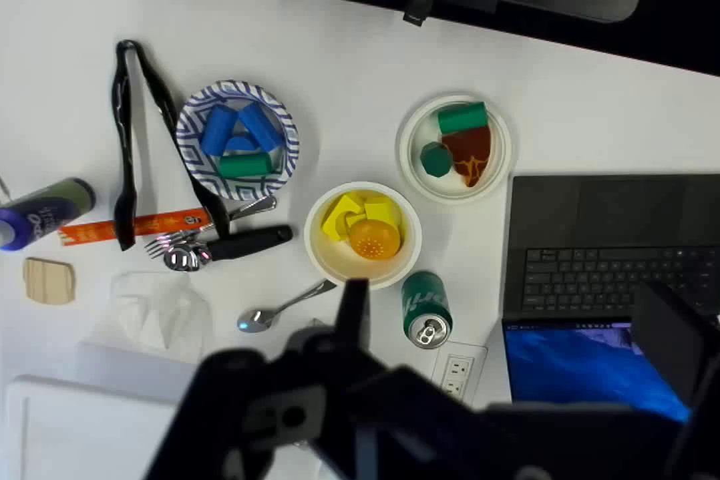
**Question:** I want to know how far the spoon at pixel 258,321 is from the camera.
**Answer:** 72.7 cm

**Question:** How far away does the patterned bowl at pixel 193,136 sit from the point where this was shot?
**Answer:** 60.7 cm

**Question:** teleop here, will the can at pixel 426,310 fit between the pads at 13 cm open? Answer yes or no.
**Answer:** yes

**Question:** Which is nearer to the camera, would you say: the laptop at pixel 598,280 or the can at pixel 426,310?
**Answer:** the can

